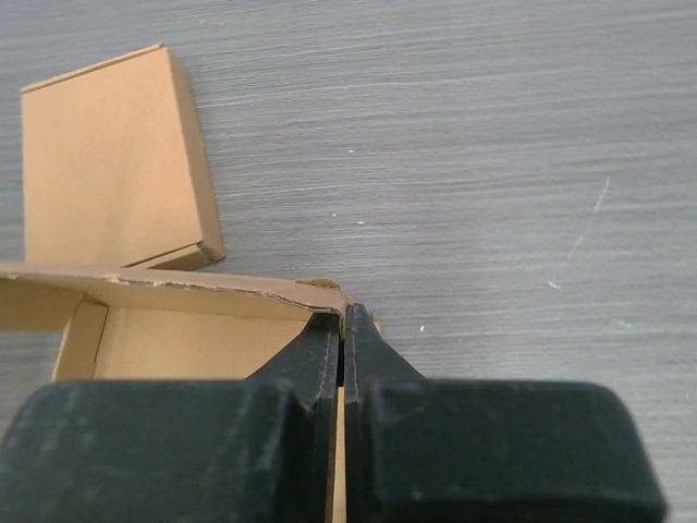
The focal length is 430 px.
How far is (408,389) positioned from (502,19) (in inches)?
16.90

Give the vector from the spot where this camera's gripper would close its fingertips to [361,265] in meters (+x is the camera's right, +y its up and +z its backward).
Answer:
(0.011, 0.015, -0.161)

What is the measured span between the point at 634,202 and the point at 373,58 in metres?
0.24

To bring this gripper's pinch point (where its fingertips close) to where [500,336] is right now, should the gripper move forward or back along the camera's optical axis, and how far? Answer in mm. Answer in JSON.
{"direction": "forward", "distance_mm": 134}

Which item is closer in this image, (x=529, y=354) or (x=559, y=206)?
(x=529, y=354)

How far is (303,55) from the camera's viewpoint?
0.38 meters

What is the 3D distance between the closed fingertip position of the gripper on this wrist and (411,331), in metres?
0.15

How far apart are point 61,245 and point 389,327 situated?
24.4 centimetres

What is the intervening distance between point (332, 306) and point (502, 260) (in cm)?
20.9

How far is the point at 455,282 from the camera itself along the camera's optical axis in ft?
0.98

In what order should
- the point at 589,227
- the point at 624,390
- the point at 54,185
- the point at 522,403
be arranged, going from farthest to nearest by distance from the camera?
the point at 54,185 → the point at 589,227 → the point at 624,390 → the point at 522,403

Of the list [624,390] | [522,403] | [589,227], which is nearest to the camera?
[522,403]

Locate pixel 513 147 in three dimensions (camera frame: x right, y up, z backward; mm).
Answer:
(127, 88, -330)

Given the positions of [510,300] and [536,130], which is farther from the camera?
[536,130]

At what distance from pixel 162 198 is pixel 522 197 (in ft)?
0.87

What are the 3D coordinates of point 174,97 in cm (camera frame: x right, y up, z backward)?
(-14.2, 13.2, -34.2)

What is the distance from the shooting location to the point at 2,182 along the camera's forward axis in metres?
0.37

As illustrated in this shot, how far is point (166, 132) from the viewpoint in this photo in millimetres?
331

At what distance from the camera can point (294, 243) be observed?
0.32 metres

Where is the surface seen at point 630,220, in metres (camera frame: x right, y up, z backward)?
(0.199, 0.029, -0.301)

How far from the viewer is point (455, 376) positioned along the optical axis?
0.28m

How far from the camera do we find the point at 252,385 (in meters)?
0.04

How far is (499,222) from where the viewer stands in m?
0.31

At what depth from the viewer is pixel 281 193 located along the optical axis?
33.8 cm

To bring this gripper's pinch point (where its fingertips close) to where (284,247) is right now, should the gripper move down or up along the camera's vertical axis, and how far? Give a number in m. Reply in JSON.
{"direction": "up", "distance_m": 0.028}

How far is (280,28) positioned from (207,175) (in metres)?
0.17

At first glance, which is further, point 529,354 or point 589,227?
point 589,227
